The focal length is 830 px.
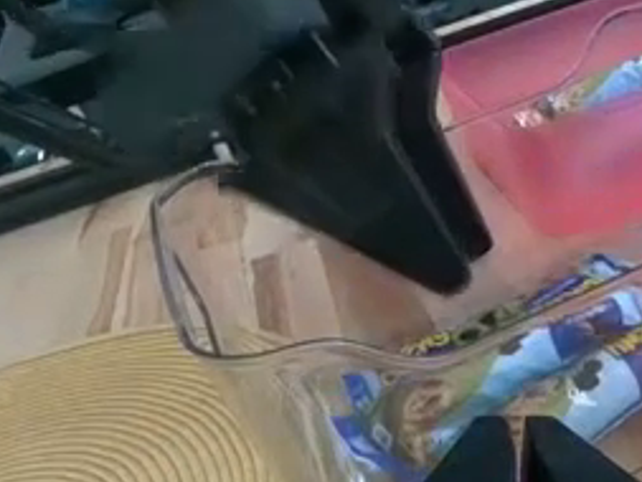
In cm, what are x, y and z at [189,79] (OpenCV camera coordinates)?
(-3.1, -3.9, 20.9)

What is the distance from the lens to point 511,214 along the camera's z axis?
1.575 ft

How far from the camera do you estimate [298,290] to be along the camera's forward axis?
0.482 m

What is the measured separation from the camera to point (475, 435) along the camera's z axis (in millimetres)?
93

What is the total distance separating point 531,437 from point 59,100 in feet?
3.522

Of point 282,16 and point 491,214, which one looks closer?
point 282,16

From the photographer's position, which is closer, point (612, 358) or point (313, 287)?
point (612, 358)

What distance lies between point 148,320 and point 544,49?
319 millimetres

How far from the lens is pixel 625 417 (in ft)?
0.963

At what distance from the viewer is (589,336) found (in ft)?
0.971

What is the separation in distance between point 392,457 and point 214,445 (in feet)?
0.383

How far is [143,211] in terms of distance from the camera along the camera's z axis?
0.694 meters

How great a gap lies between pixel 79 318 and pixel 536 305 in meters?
0.320

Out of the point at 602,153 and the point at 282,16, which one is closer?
the point at 282,16

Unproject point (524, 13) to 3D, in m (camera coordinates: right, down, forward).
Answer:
(0.196, -0.216, 0.790)

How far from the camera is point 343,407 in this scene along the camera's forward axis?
285mm

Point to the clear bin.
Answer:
(244,331)

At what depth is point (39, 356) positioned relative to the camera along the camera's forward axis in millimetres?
517
